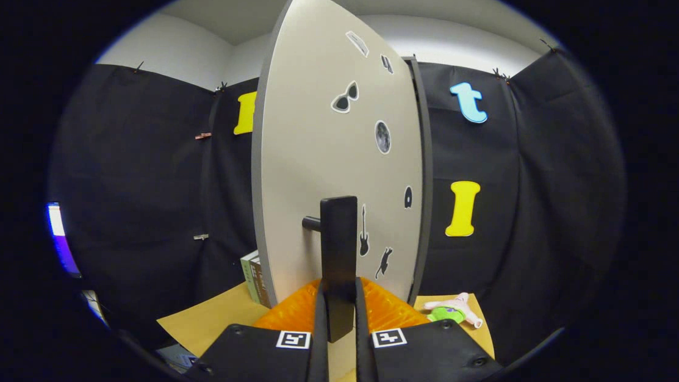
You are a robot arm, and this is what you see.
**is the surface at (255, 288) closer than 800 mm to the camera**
Yes

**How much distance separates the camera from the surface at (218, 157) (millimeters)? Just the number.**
953

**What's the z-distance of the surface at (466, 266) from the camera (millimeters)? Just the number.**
787

